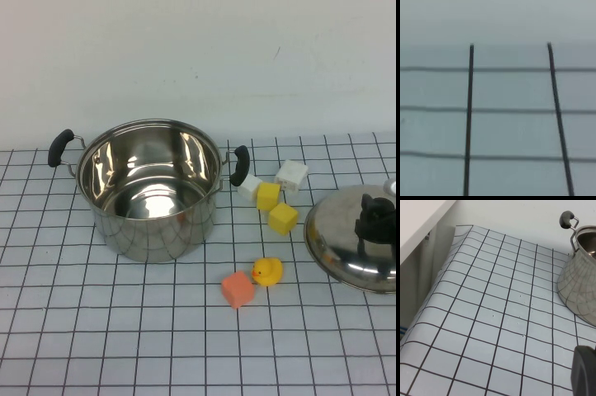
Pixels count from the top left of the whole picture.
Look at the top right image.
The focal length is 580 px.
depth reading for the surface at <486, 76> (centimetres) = 38.3
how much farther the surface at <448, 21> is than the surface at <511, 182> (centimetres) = 10.0
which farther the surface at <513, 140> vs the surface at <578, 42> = surface at <578, 42>
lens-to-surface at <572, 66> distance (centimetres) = 39.6
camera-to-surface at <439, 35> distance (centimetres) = 40.9
